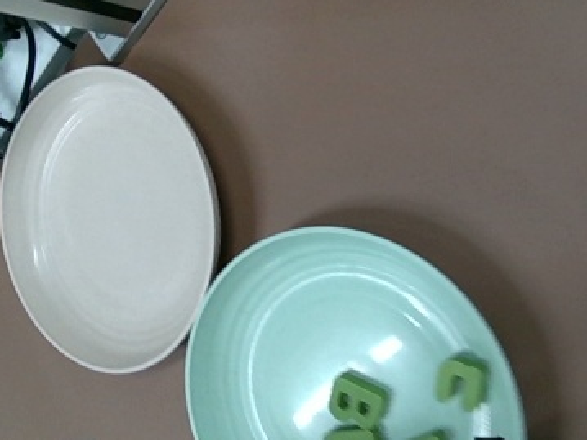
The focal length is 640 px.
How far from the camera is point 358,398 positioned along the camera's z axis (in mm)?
341

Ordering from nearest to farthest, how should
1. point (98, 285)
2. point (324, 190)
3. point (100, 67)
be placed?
point (324, 190), point (100, 67), point (98, 285)

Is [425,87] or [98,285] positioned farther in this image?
[98,285]

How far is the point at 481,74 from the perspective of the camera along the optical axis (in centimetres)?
30.3

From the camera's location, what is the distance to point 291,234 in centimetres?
33.4

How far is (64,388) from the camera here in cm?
48.7

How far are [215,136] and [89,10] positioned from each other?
10.2 centimetres

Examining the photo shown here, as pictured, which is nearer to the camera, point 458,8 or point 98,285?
point 458,8

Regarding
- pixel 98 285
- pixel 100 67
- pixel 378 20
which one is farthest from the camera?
pixel 98 285

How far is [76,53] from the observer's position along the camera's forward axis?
0.451 metres

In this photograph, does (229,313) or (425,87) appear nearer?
(425,87)

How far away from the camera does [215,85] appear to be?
387mm

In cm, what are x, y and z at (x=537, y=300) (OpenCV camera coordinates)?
(11.8, 3.9, 29.8)

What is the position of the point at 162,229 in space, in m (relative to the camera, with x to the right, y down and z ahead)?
(-0.084, 0.006, 0.416)

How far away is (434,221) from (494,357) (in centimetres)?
7.4

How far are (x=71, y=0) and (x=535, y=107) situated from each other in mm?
258

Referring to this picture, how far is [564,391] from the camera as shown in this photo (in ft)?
0.968

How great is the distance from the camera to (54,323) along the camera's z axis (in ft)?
1.492

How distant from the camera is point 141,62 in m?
0.417

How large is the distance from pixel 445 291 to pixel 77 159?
0.912 feet

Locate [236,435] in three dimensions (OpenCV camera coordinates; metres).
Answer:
(-0.034, 0.130, 0.383)

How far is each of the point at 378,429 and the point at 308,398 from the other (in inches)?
1.79

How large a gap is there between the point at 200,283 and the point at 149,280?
48mm
